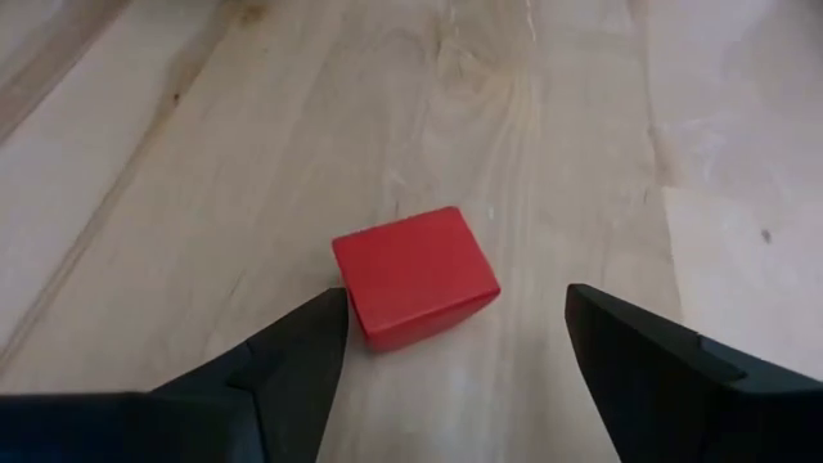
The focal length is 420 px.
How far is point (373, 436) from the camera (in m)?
0.108
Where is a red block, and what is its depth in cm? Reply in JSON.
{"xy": [418, 277], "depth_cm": 10.9}
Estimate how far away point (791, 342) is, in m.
0.131
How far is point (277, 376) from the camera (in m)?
0.065
